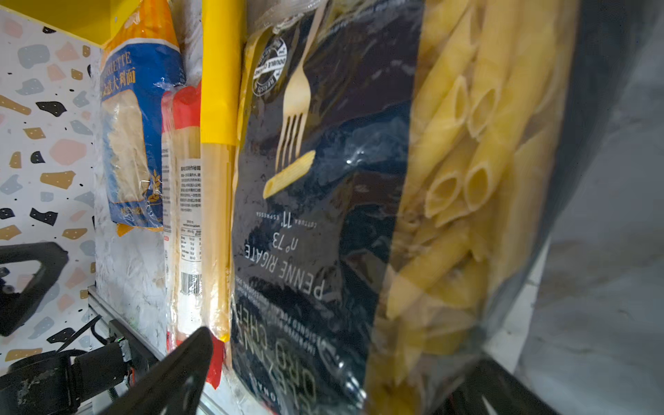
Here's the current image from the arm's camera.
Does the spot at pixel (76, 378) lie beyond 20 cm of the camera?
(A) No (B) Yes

(B)

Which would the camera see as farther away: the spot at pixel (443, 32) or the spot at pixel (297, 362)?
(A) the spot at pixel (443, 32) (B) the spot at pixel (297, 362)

(B)

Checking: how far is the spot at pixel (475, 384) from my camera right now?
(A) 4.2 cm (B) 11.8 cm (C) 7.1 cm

(C)

